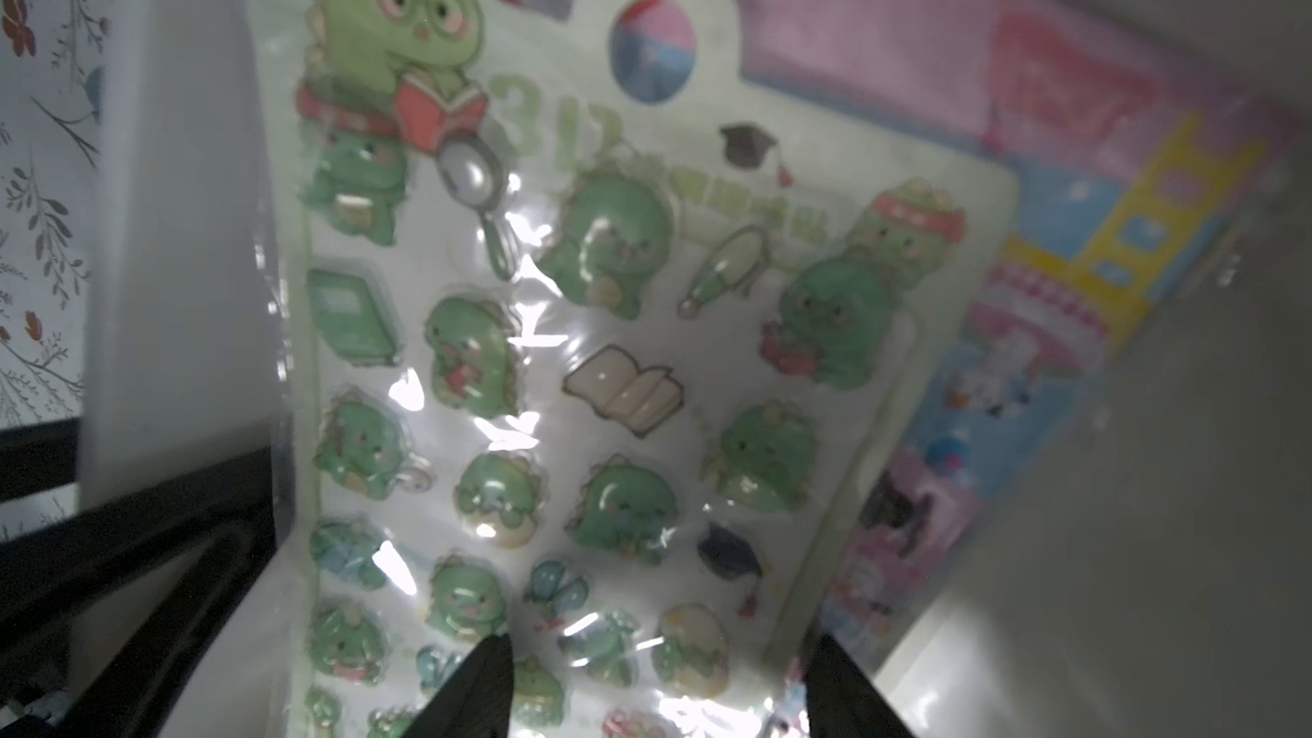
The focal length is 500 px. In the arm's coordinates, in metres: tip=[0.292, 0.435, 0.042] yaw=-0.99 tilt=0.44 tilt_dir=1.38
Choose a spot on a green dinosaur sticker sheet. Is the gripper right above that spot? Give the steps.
Green dinosaur sticker sheet: pixel (627, 373)
Spot straight below the gripper: (665, 666)
Error right in the image ≈ -0.003 m
Error up in the image ≈ 0.054 m
Image right, in the arm's axes = (cos(yaw), sin(yaw)) = (cos(-0.99), sin(-0.99)) = (0.549, -0.836)
Image up, in the arm's axes = (-sin(yaw), cos(yaw)) = (0.836, 0.549)
Move = error right * image right + error up * image up = -0.003 * (0.549, -0.836) + 0.054 * (0.836, 0.549) = (0.043, 0.032) m
Target = tip + move = (0.292, 0.435) + (0.043, 0.032) = (0.335, 0.467) m
Length of the move = sqrt(0.043^2 + 0.032^2) = 0.054 m
Lined up (within 0.02 m)? 0.054 >= 0.02, so no
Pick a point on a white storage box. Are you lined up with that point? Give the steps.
White storage box: pixel (177, 250)
Spot straight below the gripper: (665, 666)
Error right in the image ≈ -0.070 m
Error up in the image ≈ 0.071 m
Image right, in the arm's axes = (cos(yaw), sin(yaw)) = (cos(-0.99), sin(-0.99)) = (0.549, -0.836)
Image up, in the arm's axes = (-sin(yaw), cos(yaw)) = (0.836, 0.549)
Move = error right * image right + error up * image up = -0.070 * (0.549, -0.836) + 0.071 * (0.836, 0.549) = (0.021, 0.097) m
Target = tip + move = (0.292, 0.435) + (0.021, 0.097) = (0.313, 0.532) m
Length of the move = sqrt(0.021^2 + 0.097^2) = 0.099 m
Lined up (within 0.02 m)? 0.099 >= 0.02, so no
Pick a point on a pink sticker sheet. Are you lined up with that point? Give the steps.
Pink sticker sheet: pixel (1054, 197)
Spot straight below the gripper: (665, 666)
Error right in the image ≈ 0.053 m
Error up in the image ≈ 0.077 m
Image right, in the arm's axes = (cos(yaw), sin(yaw)) = (cos(-0.99), sin(-0.99)) = (0.549, -0.836)
Image up, in the arm's axes = (-sin(yaw), cos(yaw)) = (0.836, 0.549)
Move = error right * image right + error up * image up = 0.053 * (0.549, -0.836) + 0.077 * (0.836, 0.549) = (0.093, -0.002) m
Target = tip + move = (0.292, 0.435) + (0.093, -0.002) = (0.385, 0.433) m
Length of the move = sqrt(0.093^2 + (-0.002)^2) = 0.093 m
Lined up (within 0.02 m)? 0.093 >= 0.02, so no
